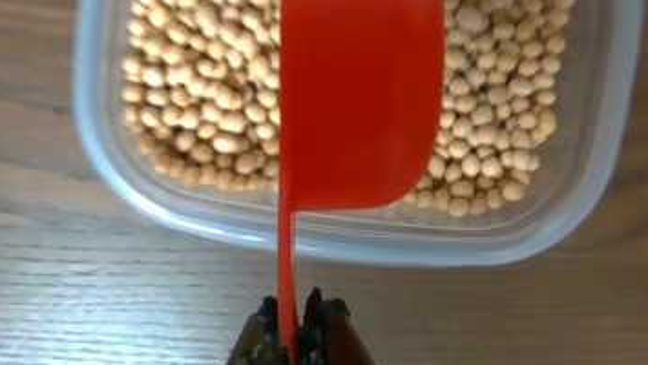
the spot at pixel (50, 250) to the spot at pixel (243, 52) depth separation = 2.3 in
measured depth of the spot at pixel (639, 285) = 10.8 in
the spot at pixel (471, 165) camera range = 7.9 in
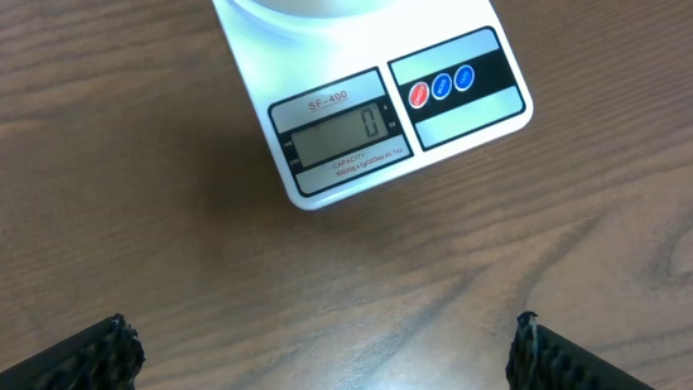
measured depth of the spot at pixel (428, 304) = 9.1 in
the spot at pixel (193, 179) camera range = 9.3 in
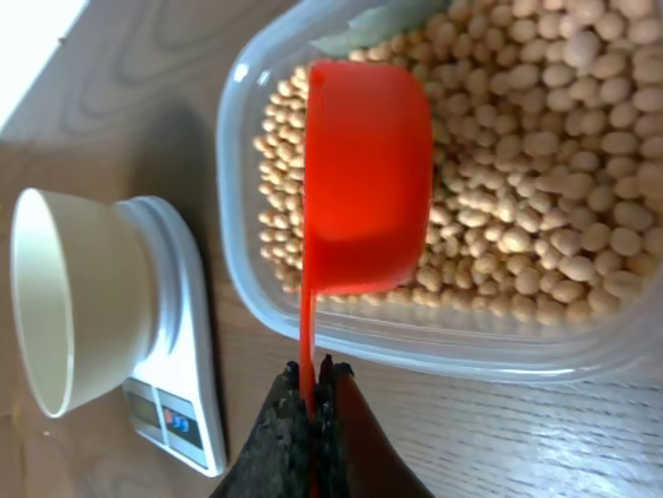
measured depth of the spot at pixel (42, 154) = 25.7 in
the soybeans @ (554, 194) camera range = 4.8 in
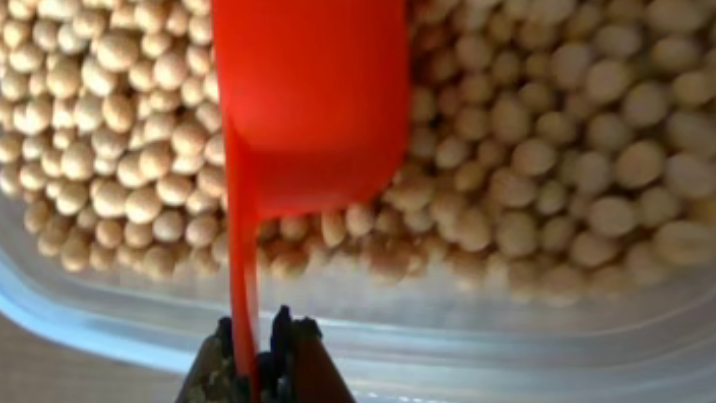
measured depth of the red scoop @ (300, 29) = 3.9 in
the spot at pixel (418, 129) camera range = 4.6 in
